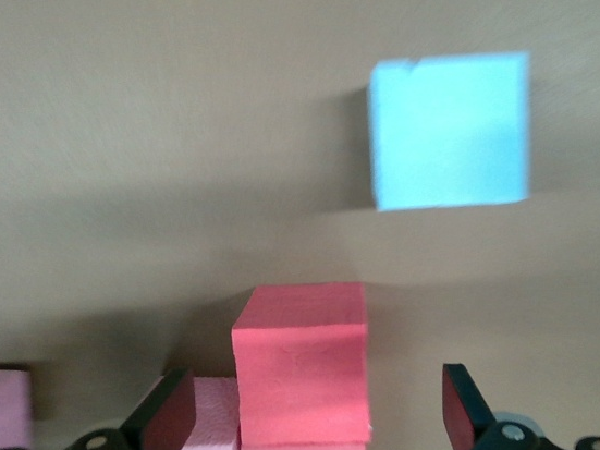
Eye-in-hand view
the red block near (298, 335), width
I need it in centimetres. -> 5.7 cm.
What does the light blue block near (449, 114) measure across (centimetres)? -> 6.4 cm.
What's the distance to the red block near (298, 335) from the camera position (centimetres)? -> 18.5 cm.
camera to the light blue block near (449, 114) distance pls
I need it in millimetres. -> 171 mm.
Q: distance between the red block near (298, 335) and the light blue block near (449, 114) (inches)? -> 4.4 in.
